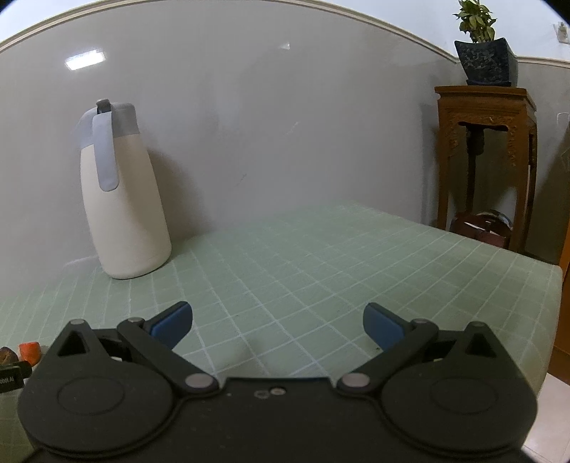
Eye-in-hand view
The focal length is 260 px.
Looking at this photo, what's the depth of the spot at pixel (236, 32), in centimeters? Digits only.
42.5

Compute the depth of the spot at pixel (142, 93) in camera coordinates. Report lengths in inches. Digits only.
15.4

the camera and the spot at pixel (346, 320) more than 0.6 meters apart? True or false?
False

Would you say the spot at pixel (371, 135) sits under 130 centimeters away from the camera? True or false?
True

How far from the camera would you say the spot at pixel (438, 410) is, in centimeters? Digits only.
4.0

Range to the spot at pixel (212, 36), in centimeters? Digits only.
40.8

